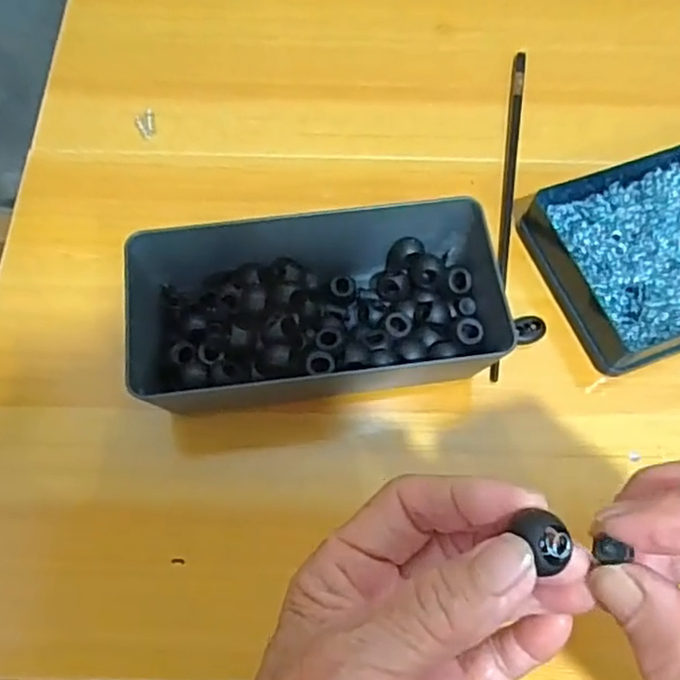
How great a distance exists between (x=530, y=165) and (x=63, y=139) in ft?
0.964

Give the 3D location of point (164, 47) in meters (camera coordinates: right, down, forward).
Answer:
(-0.124, -0.207, 0.460)

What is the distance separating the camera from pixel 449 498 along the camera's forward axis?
0.199m

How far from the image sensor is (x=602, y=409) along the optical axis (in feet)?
1.145

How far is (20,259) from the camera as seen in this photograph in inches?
14.59

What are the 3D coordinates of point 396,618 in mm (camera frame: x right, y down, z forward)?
(15, 75, 175)

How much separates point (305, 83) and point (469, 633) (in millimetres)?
375

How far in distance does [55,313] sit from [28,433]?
0.235 feet

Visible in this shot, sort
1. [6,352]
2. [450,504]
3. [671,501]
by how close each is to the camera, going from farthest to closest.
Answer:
[6,352] > [450,504] > [671,501]

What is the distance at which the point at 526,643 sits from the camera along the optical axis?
0.212m

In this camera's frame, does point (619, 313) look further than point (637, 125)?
No

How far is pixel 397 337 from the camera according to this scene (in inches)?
13.11

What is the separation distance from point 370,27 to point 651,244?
0.255m

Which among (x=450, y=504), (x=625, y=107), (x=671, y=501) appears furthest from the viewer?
(x=625, y=107)

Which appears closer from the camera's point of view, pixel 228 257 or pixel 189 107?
pixel 228 257

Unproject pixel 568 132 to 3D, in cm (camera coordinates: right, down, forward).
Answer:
(14.8, -13.4, 42.1)

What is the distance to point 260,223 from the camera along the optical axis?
0.350 metres

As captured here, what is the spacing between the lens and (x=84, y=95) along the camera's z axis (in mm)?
427

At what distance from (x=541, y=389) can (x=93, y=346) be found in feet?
0.830

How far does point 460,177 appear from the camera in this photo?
1.344ft

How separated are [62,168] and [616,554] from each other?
36.7 cm

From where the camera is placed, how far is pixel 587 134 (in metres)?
0.419

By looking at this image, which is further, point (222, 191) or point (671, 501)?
point (222, 191)
